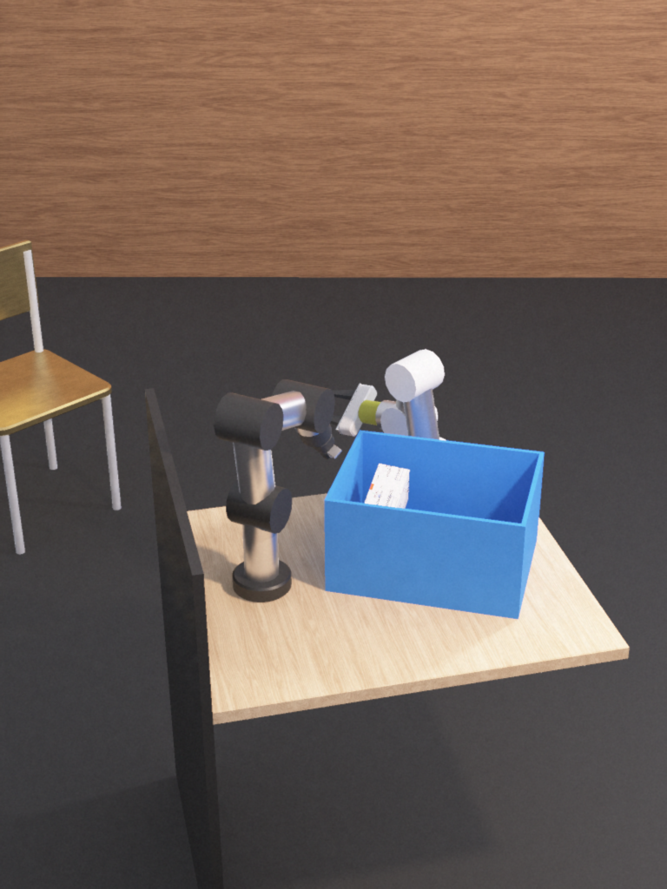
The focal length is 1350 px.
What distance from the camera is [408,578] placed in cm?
272.9

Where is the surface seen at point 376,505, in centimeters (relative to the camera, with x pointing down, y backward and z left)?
(12.1, -267.2, -8.5)

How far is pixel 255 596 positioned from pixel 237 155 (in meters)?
3.717

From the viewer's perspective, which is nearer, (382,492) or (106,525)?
(382,492)

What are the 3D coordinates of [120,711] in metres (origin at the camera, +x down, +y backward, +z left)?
(0.724, -3.672, 0.578)

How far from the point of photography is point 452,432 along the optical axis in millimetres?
5036

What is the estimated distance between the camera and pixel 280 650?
8.614 feet

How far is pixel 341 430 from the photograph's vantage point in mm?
3160

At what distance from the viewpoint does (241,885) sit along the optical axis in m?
3.135

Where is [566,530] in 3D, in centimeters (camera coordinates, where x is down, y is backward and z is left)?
(28.1, -445.1, -76.6)

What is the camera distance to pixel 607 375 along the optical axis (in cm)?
544.8

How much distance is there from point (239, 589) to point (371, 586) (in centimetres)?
27.0

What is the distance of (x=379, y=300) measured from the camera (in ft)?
20.089

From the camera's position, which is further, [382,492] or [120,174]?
[120,174]

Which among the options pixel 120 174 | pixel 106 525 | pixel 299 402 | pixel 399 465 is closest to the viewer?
pixel 299 402

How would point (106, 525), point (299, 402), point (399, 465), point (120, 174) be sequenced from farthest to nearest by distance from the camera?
point (120, 174), point (106, 525), point (399, 465), point (299, 402)

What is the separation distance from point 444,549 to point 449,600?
12.0 cm

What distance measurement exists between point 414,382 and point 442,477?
0.214m

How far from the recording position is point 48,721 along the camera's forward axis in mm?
3637

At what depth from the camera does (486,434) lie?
502.3cm

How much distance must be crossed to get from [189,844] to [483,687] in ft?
3.147

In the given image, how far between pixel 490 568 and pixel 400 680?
29.7 cm

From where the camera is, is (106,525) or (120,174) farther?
(120,174)
